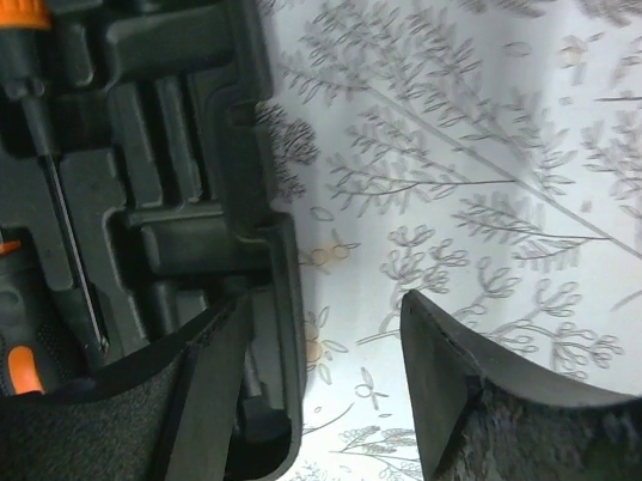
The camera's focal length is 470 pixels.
> Suppose you trimmed away the right half of the picture. Would most of the black tool case at x=156, y=66 remain?
yes
> If an object at the centre and the black tool case at x=156, y=66 were listed from right to left, would the black tool case at x=156, y=66 be listed after or before the centre object?
after
